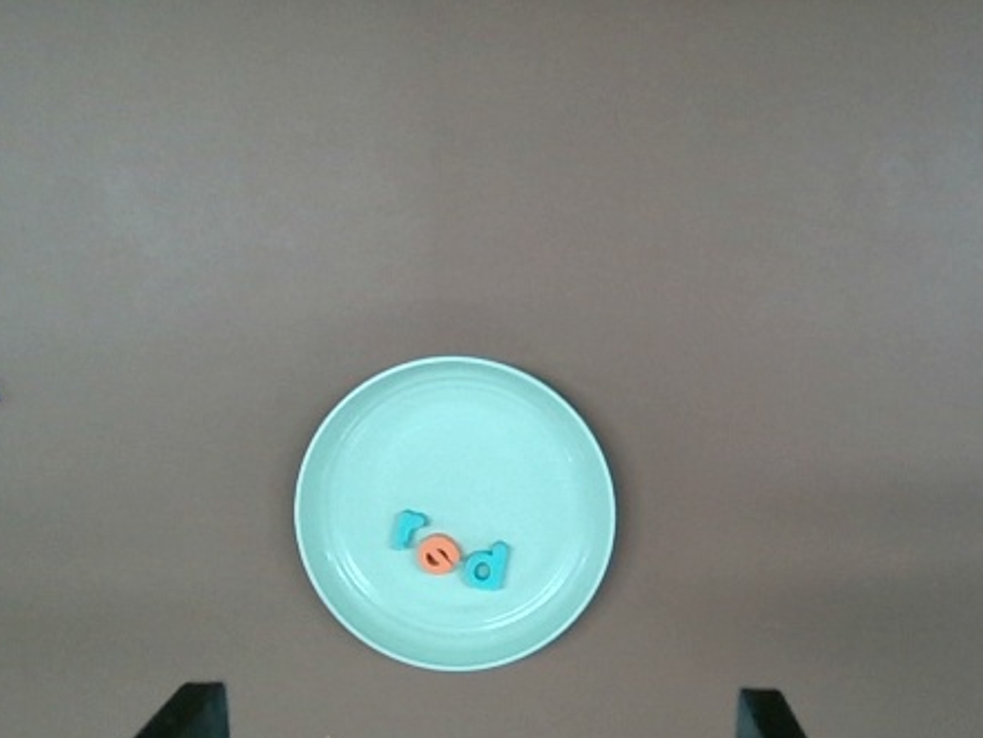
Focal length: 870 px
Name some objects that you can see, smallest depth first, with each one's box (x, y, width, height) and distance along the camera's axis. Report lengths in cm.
- turquoise plate: [294, 357, 321, 314]; 55.0 cm
- blue letter: [392, 511, 36, 37]; 55.1 cm
- blue letter: [461, 542, 49, 49]; 55.4 cm

